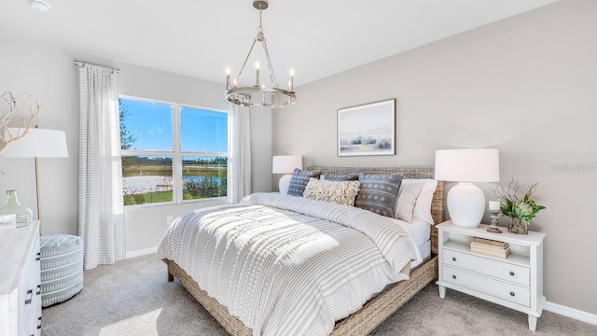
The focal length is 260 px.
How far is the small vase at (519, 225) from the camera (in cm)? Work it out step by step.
Edge pixels: (507, 228), (528, 228)
Physical span: about 17.3 cm
Apparent span = 528 - 507 = 21 px
Depth = focal length * physical span / apparent span = 260 * 17.3 / 21 = 214.2 cm
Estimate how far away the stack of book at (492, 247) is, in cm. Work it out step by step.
Edge pixels: (470, 242), (509, 251)
Physical span: about 33.0 cm
Apparent span = sqrt((509 - 470)^2 + (251 - 242)^2) = 40 px
Depth = focal length * physical span / apparent span = 260 * 33.0 / 40 = 214.5 cm
